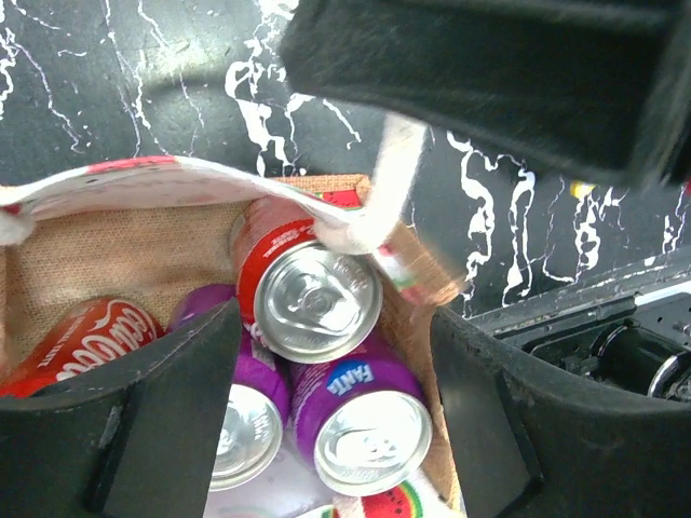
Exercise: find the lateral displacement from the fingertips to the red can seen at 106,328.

Around 114 millimeters to the left.

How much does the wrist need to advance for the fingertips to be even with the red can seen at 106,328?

Roughly 27 millimeters.

